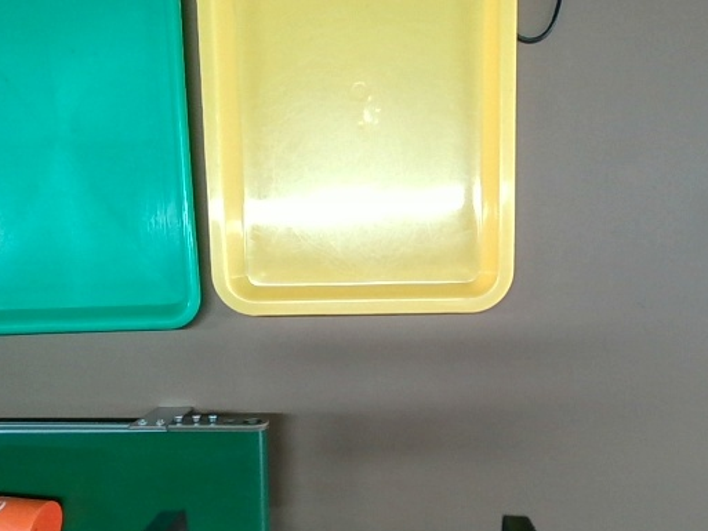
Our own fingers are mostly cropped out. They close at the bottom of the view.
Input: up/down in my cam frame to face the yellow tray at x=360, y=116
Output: up
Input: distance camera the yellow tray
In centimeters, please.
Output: 47.4
